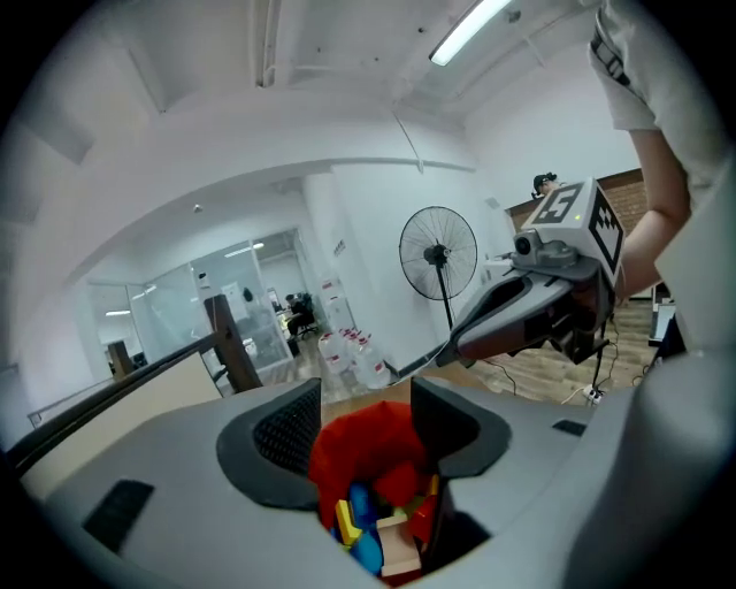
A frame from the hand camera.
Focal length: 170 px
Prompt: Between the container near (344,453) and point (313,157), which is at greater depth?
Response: point (313,157)

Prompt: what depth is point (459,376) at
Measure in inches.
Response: 16.3 inches

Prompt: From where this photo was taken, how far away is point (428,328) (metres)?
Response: 1.732 metres

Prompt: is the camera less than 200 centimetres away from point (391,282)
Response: yes

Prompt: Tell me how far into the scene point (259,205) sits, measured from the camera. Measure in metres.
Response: 2.652 metres

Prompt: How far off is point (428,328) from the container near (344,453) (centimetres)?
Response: 172.4 centimetres

